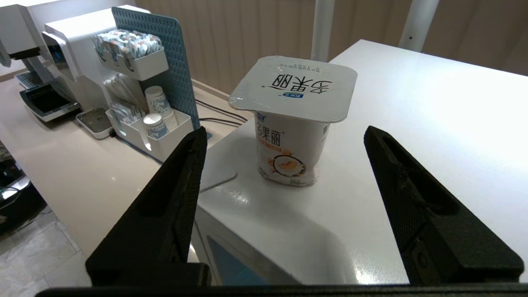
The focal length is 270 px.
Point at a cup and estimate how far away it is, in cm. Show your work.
Location: (153, 120)
Opposite edges: (149, 113), (160, 137)
Apparent size = sqrt((160 - 149)^2 + (137 - 113)^2) = 26 px
True size ≈ 8.3 cm
Depth = focal length * true size / apparent size = 270 * 8.3 / 26 = 86.2 cm
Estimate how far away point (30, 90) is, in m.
1.15
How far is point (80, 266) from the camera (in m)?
1.56
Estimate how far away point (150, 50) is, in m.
0.74
